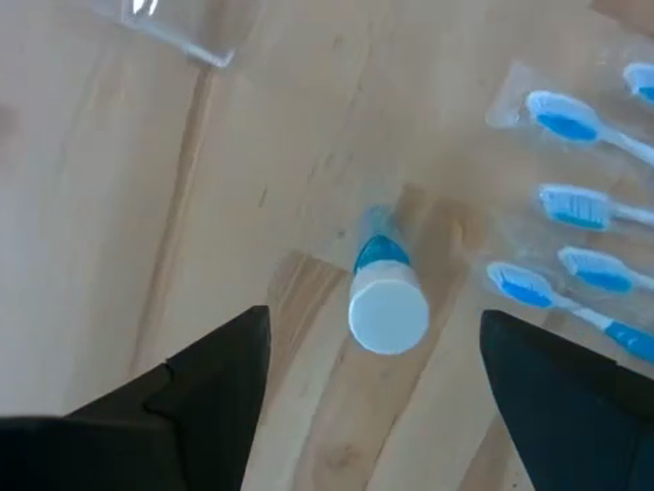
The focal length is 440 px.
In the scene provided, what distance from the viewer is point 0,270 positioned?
26.3 cm

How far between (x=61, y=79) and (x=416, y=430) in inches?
11.10

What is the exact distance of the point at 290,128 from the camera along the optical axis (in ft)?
0.765

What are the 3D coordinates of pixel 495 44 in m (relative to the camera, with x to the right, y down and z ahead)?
(0.084, -0.101, 0.218)

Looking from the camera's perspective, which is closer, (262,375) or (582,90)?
(262,375)

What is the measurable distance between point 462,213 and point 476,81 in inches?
2.67

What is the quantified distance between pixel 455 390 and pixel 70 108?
10.57 inches

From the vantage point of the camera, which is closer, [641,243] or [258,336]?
[258,336]

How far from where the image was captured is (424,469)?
10.77 inches

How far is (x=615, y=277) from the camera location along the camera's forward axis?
0.233m

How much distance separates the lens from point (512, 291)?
0.241 m

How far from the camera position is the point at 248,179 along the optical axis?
240 millimetres

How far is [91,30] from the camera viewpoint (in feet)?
0.750

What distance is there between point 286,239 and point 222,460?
0.176 meters

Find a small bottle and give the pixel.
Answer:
(384, 303)

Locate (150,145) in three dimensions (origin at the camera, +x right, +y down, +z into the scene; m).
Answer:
(-0.095, -0.054, 0.239)

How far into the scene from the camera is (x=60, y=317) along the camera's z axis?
26.7 cm

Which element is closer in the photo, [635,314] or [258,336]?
[258,336]
